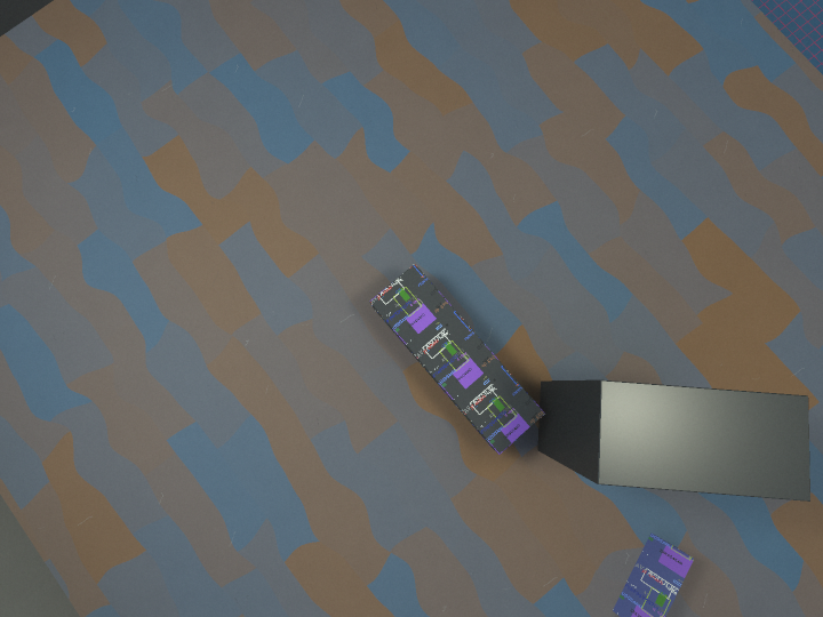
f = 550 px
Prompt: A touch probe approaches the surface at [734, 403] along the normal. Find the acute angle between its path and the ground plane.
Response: 90 degrees

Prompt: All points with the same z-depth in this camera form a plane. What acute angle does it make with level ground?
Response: 8 degrees

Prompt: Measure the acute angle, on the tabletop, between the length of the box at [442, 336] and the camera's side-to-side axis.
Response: 50 degrees

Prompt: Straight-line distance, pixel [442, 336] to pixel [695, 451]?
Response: 27 cm

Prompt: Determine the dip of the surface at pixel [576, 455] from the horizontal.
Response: 90 degrees

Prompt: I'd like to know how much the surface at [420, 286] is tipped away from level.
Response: 0 degrees

